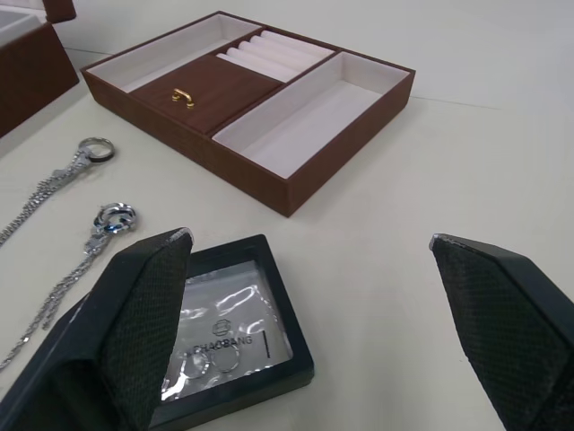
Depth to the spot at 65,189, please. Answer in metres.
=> 0.214 m
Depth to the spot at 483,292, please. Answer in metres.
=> 0.078 m
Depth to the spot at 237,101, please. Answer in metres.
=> 0.236 m
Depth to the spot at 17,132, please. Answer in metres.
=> 0.260 m
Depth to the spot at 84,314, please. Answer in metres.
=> 0.060 m
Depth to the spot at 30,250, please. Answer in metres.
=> 0.182 m
